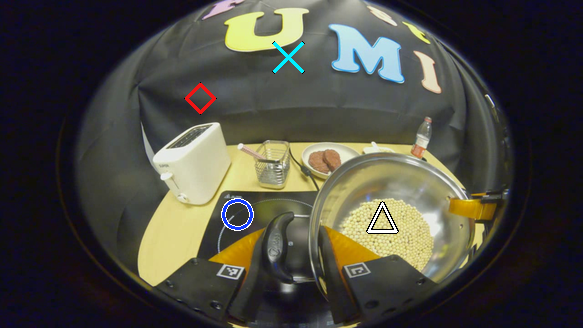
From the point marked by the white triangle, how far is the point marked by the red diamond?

0.718 m

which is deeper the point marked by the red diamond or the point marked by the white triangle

the point marked by the red diamond

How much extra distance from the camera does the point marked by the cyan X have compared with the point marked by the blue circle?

0.117 m

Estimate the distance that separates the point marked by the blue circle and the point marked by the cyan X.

0.580 m

